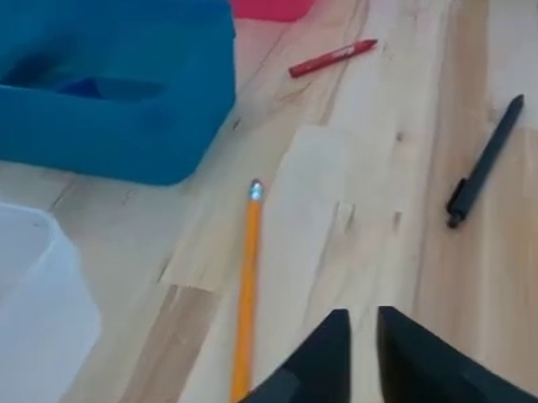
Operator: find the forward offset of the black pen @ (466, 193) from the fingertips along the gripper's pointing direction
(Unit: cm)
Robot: 16.5 cm.
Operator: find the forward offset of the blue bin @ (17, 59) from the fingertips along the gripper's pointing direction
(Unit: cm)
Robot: 26.7 cm.
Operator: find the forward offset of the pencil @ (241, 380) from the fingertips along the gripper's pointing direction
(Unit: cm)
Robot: 7.3 cm.
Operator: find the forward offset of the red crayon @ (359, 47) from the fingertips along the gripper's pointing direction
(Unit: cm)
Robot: 31.2 cm.
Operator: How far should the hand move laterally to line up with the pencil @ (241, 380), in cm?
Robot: Left 4.6 cm.
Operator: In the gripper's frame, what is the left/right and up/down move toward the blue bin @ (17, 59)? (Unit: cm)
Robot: Left 24.2 cm; up 7.8 cm.
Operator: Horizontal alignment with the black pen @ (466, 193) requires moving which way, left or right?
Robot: Right.
